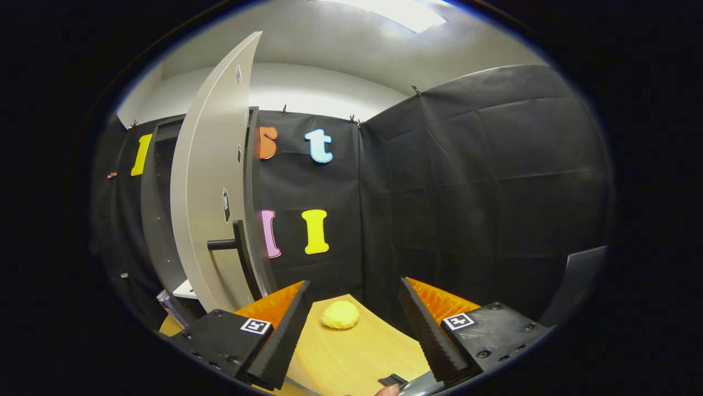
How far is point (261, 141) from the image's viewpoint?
76.6 centimetres

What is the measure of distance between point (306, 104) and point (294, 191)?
689 mm

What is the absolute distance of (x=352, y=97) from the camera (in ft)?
3.982

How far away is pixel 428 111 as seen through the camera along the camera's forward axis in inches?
23.54

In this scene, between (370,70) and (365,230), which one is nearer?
(365,230)

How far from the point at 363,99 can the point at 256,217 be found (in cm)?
142.0

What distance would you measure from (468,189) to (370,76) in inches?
65.49

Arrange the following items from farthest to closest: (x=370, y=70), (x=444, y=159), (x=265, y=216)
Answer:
1. (x=370, y=70)
2. (x=265, y=216)
3. (x=444, y=159)

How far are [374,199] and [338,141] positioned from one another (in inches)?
17.95

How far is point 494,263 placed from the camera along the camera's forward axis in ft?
1.323

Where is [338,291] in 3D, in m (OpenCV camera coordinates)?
(-0.081, 0.611, 0.923)

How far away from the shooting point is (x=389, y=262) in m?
0.852

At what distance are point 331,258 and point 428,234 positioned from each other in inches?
21.38

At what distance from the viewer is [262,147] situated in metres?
0.767

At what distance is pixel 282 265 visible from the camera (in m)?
0.788

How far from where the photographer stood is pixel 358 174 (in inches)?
41.43

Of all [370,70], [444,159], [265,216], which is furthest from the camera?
[370,70]

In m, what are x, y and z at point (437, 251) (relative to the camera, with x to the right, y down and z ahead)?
(0.336, 0.219, 0.606)

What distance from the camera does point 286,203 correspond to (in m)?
0.829

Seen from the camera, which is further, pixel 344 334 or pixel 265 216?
pixel 265 216

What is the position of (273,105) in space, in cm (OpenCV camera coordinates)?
(-49.9, -69.8, 87.8)

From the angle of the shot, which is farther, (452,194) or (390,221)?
(390,221)

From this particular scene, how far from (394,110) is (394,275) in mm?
972
